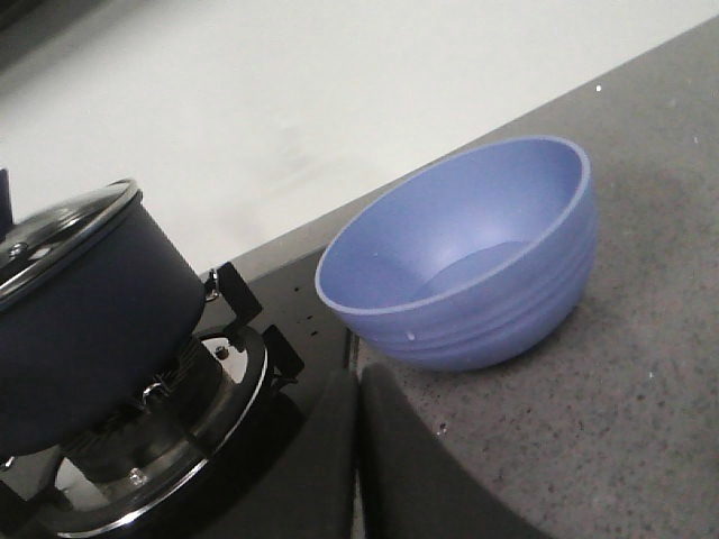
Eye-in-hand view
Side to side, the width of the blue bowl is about 0.122 m.
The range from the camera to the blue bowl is 0.347 m.
